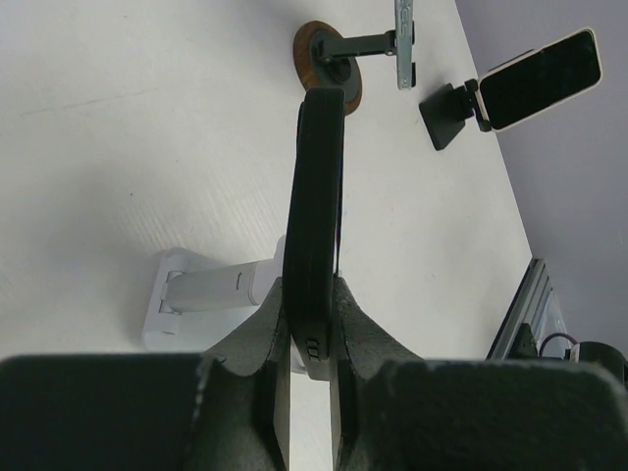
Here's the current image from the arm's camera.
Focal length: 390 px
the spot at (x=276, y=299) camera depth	11.6 cm.
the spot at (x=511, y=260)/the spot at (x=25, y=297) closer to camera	The spot at (x=25, y=297).
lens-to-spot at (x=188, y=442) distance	3.4 cm.
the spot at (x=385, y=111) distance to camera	44.8 cm.
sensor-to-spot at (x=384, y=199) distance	42.1 cm.
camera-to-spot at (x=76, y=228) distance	20.7 cm.
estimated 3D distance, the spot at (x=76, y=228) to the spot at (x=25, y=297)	4.2 cm.
